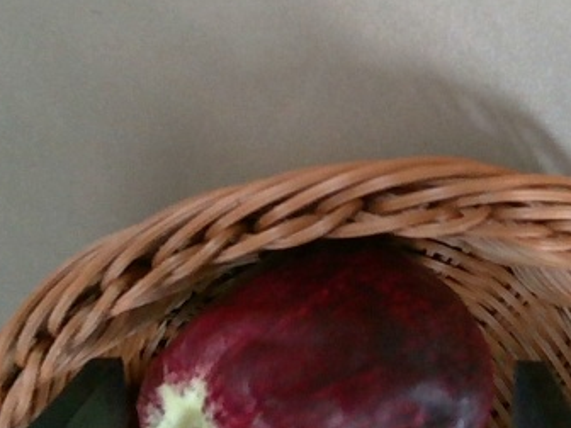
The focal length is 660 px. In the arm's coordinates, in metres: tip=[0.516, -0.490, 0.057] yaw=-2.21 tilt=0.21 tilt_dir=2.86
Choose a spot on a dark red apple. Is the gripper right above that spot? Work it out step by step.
Dark red apple: at (318, 401)
Spot straight below the gripper: (319, 398)
Offset right in the image ≈ 0.000 m
Offset up in the image ≈ 0.015 m
Image right, in the arm's axes = (cos(yaw), sin(yaw)) = (cos(-2.21), sin(-2.21)) = (-0.597, -0.803)
Image up, in the arm's axes = (-sin(yaw), cos(yaw)) = (0.803, -0.597)
Move = offset right × image right + offset up × image up = 0.000 × (-0.597, -0.803) + 0.015 × (0.803, -0.597) = (0.012, -0.009) m
New position = tip + move = (0.516, -0.490) + (0.012, -0.009) = (0.528, -0.499) m
Distance to move = √(0.012² + (-0.009)²) = 0.015 m
Lined up (within 0.02 m)? 0.015 < 0.02, so yes
